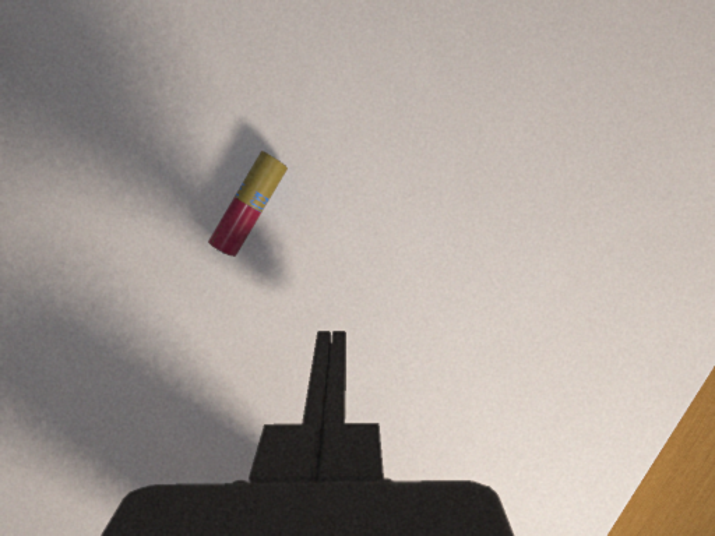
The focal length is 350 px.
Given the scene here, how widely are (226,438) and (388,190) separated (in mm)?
159

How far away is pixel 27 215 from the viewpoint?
0.521 ft

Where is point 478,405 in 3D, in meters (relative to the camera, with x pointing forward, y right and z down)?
(0.210, 0.073, 0.083)

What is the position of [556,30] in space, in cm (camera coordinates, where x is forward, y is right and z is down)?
(18.5, 10.5, -12.6)

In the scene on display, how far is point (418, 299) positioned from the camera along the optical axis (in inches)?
7.66

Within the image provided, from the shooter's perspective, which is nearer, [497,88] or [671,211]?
[497,88]

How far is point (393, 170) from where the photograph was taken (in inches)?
7.17

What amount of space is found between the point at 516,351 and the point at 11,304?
0.26m

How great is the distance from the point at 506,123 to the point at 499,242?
6.4 centimetres

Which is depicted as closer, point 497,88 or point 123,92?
point 123,92

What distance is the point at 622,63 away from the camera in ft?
0.63

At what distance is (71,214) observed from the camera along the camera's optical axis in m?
0.16

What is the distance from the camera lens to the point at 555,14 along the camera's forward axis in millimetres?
184

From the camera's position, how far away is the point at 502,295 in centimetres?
20.2

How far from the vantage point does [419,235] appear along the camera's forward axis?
189 millimetres

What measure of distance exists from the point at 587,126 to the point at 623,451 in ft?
0.69

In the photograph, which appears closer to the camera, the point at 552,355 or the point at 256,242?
the point at 256,242

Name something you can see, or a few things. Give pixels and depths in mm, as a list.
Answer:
- battery (247,204): 160 mm
